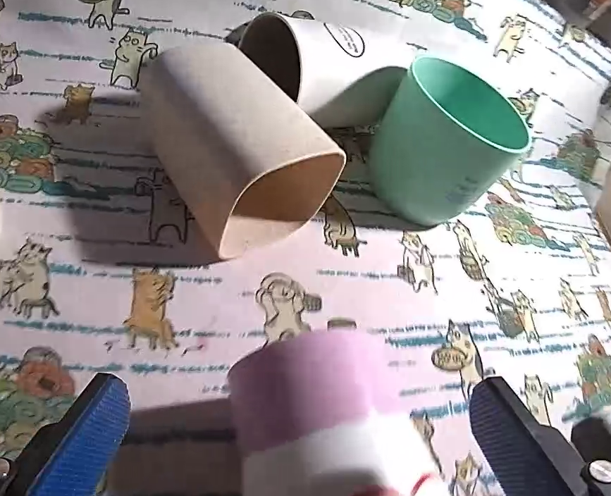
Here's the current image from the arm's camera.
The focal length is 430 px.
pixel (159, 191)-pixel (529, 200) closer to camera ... pixel (159, 191)
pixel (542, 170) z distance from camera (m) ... 0.446
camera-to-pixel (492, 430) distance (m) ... 0.096
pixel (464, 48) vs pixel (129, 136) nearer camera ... pixel (129, 136)
